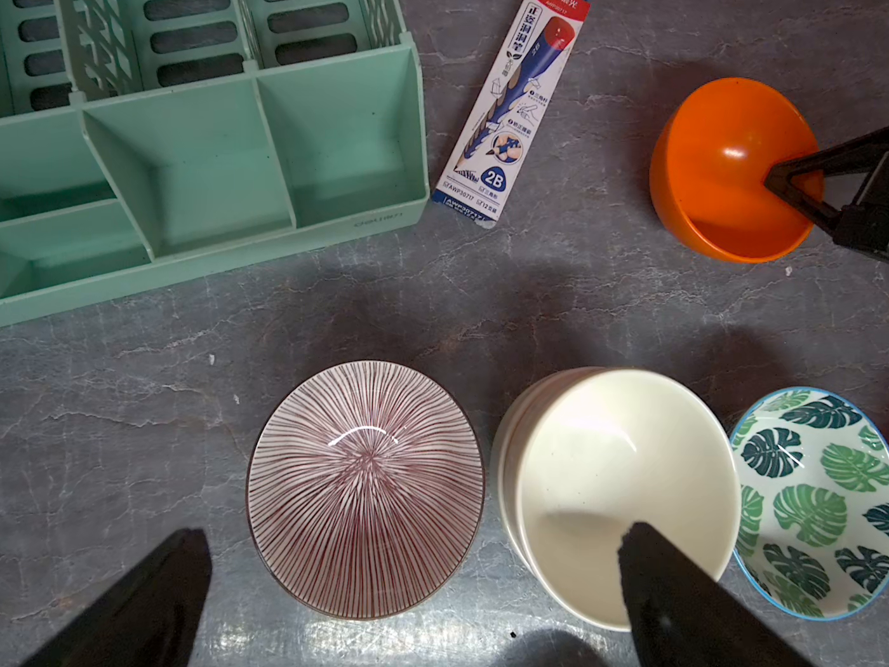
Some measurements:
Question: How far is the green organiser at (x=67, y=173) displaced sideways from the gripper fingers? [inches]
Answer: 7.5 in to the left

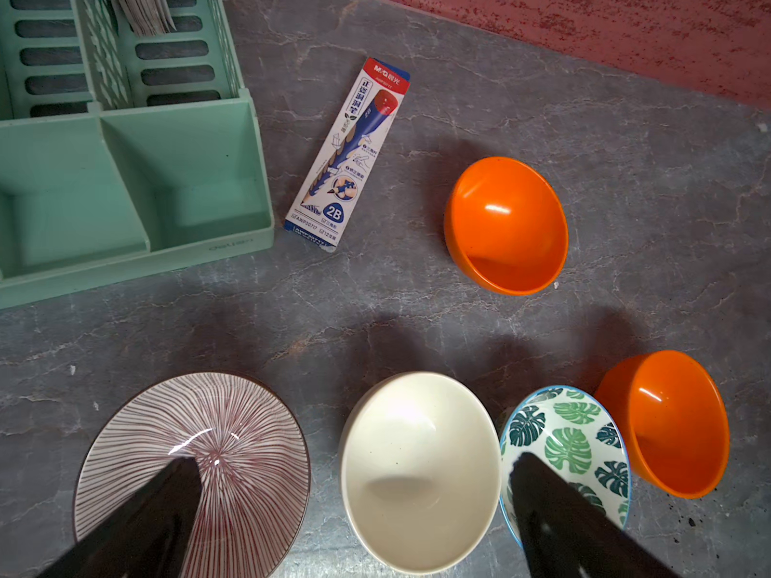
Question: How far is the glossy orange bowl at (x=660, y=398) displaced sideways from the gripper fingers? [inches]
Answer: 11.7 in to the right

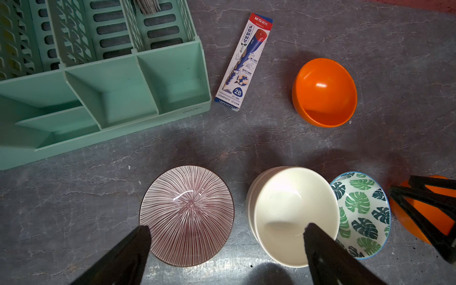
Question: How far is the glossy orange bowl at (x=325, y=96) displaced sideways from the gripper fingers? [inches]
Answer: 7.4 in to the right

